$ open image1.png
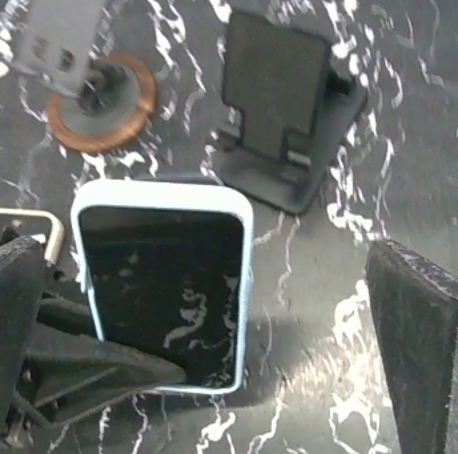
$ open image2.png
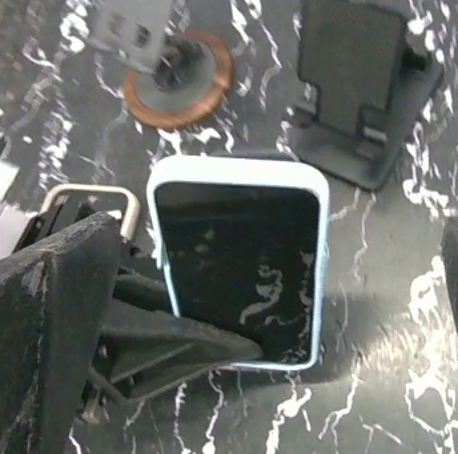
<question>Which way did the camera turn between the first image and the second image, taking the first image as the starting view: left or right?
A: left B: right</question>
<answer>A: left</answer>
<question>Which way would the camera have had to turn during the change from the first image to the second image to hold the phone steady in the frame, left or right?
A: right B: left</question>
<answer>A: right</answer>
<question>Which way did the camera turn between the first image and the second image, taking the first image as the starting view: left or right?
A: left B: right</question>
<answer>A: left</answer>
